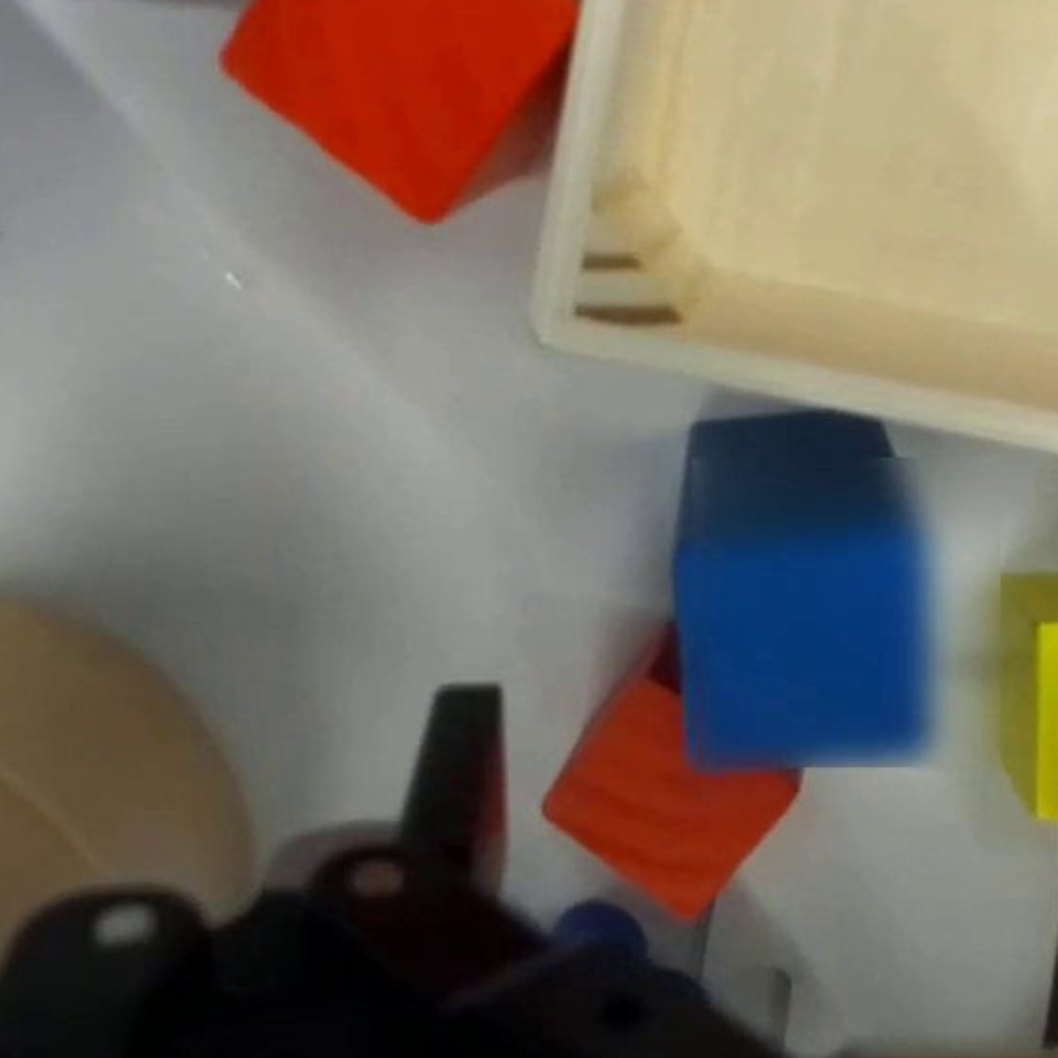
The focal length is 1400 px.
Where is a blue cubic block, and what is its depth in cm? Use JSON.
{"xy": [802, 553], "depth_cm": 15.5}
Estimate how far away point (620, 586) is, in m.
0.225
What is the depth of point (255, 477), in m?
0.222
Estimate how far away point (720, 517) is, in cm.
16.4
